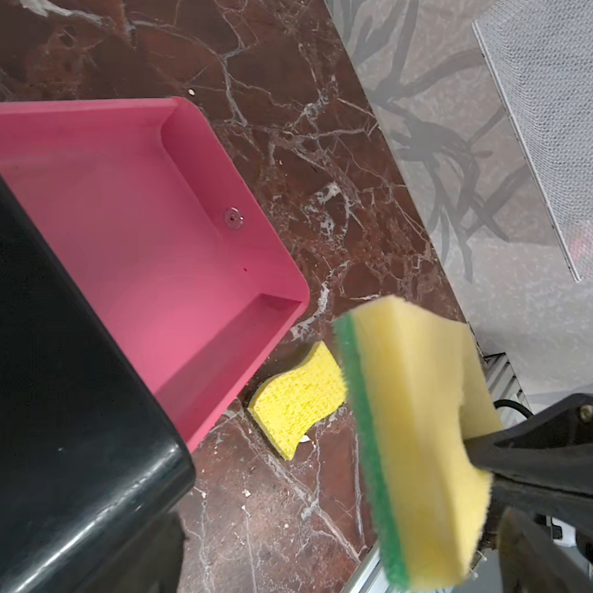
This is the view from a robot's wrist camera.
<question>what depth is the sponge @ (301, 394) at
Measure in millimeters. Answer in a sentence.</question>
<answer>The photo places the sponge @ (301, 394) at a depth of 403 mm.</answer>
<question>Can you see if the sponge @ (301, 394) is left of the fingertips? Answer yes or no.</question>
<answer>yes</answer>
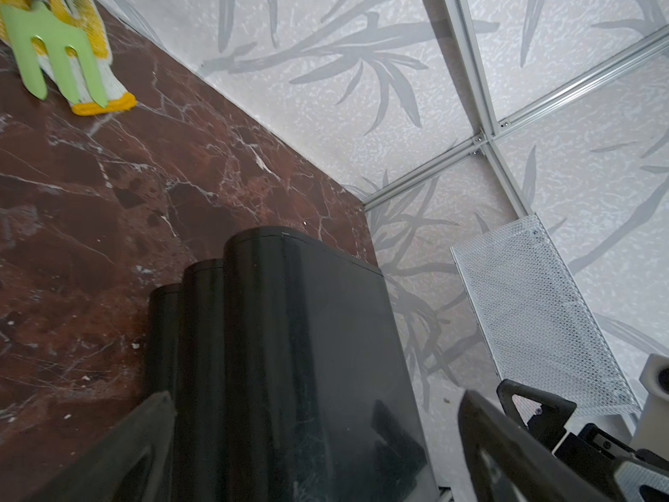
<question>what depth is the green hand fork at
Measure in millimeters. Answer in a sentence.</question>
<answer>The photo places the green hand fork at a depth of 283 mm.</answer>
<question>Can you see if the green hand fork is left of the fingertips? Answer yes or no.</question>
<answer>yes</answer>
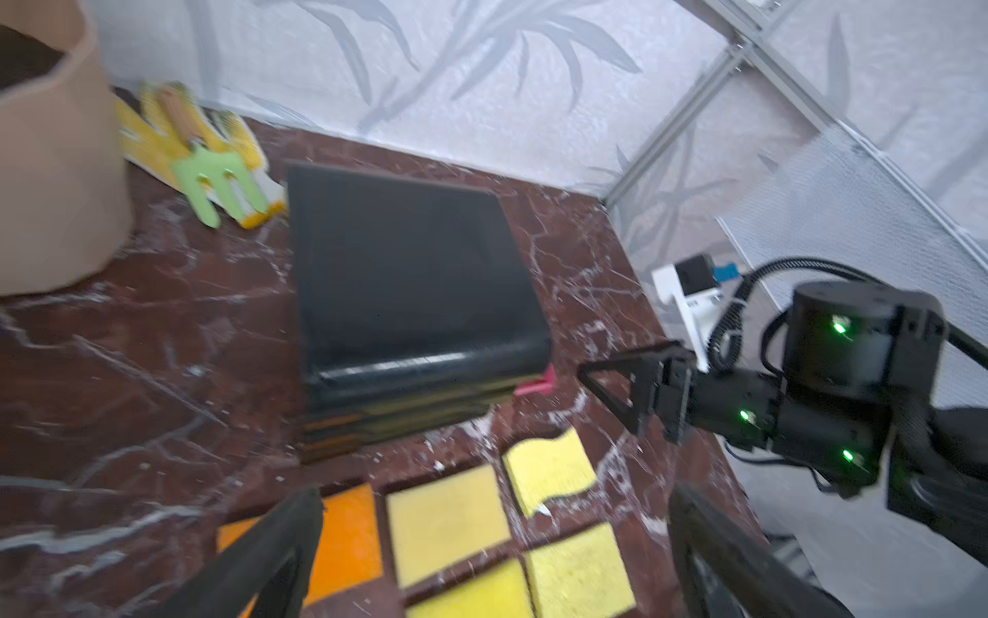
<question>what depth is the bright yellow sponge @ (550, 468) at
Measure in millimeters. Answer in a sentence.</question>
<answer>The photo places the bright yellow sponge @ (550, 468) at a depth of 415 mm.</answer>
<question>Can you see if the bright yellow sponge @ (550, 468) is left of the fingertips? Answer yes or no.</question>
<answer>no</answer>
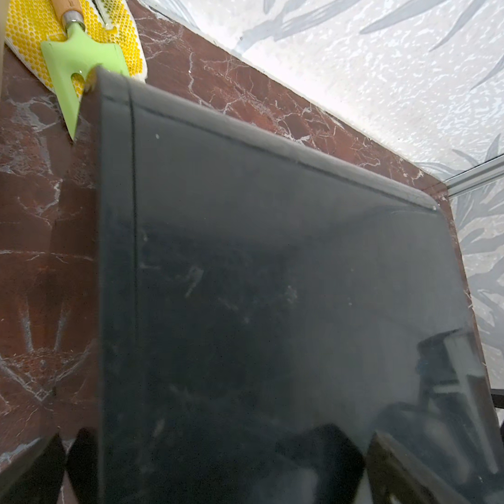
<question>what depth is the green hand fork at
Measure in millimeters. Answer in a sentence.</question>
<answer>The photo places the green hand fork at a depth of 265 mm.</answer>
<question>Can you see if the yellow foam sponge is left of the fingertips? Answer yes or no.</question>
<answer>yes</answer>
